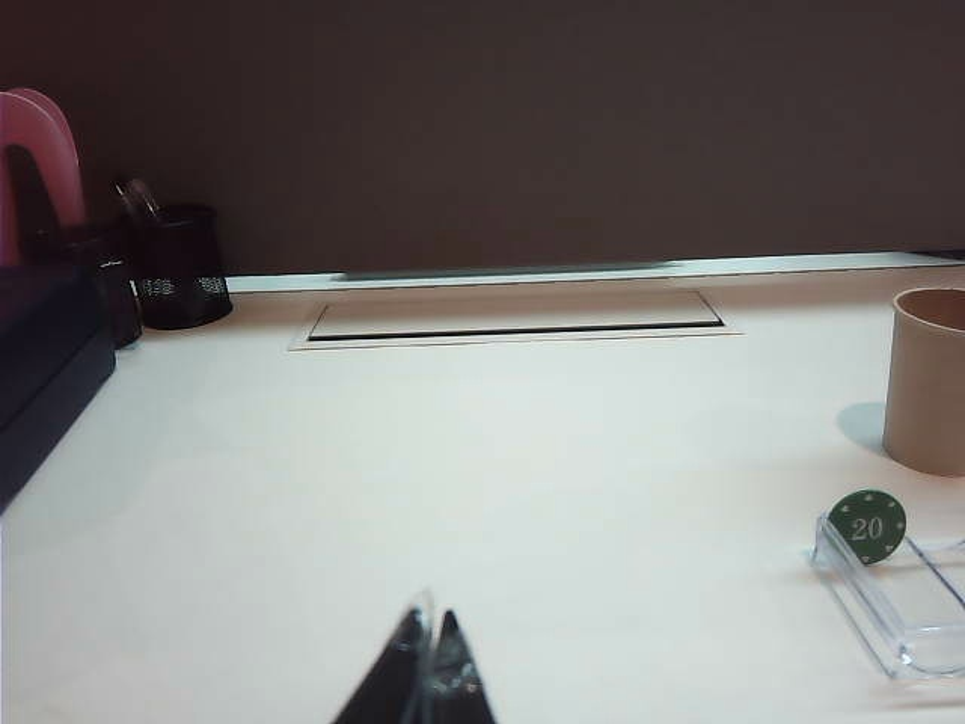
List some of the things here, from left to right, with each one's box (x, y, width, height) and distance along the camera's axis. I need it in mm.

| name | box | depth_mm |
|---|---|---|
| pink plastic object | [0, 89, 86, 176] | 607 |
| black mesh pen holder | [134, 205, 98, 124] | 633 |
| clear plastic tray | [811, 516, 154, 163] | 305 |
| green poker chip | [828, 490, 78, 74] | 324 |
| brown paper cup | [884, 288, 81, 187] | 387 |

